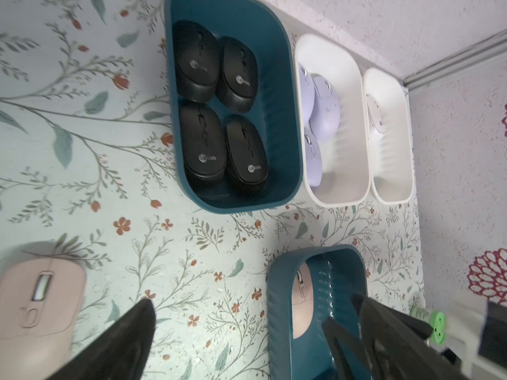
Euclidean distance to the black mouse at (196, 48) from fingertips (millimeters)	282
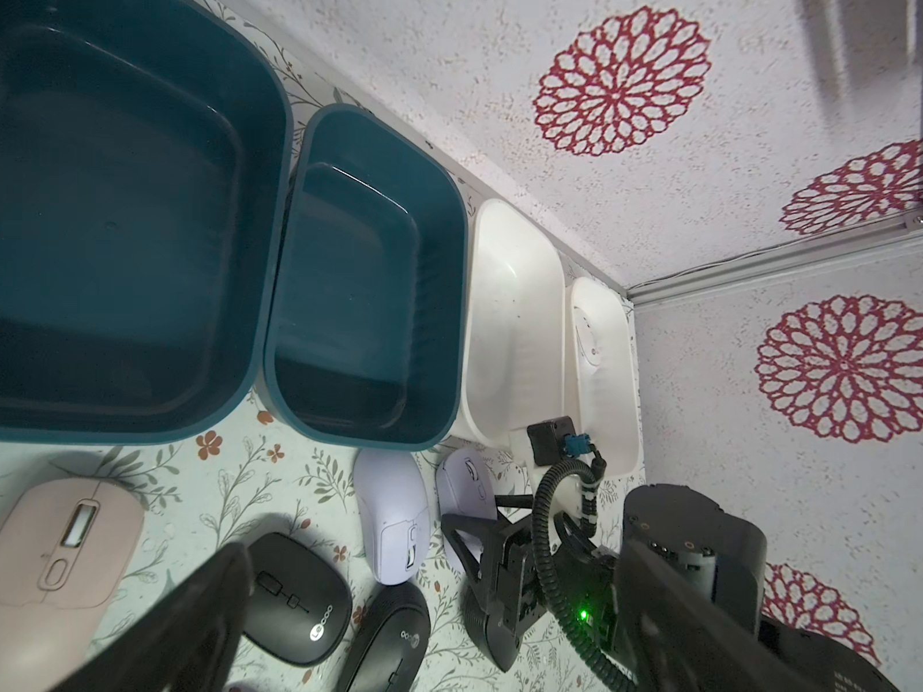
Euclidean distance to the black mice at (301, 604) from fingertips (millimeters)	215
